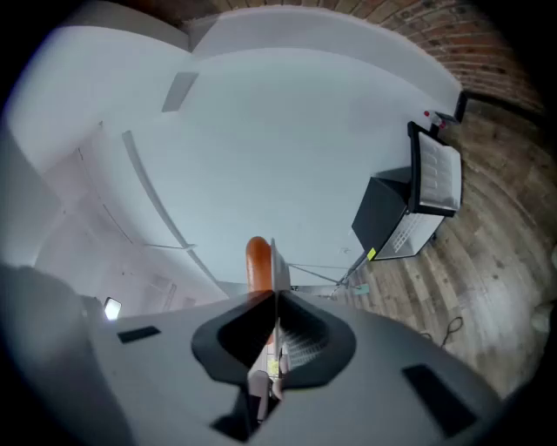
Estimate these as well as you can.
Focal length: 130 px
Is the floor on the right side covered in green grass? No, it looks like wood
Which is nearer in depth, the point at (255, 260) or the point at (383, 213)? the point at (255, 260)
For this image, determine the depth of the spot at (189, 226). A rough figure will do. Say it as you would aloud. one hundred twelve centimetres
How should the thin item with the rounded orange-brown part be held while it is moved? Firmly, without twisting it
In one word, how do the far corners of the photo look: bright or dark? Dark
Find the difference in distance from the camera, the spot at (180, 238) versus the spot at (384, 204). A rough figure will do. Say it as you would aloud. sixty centimetres
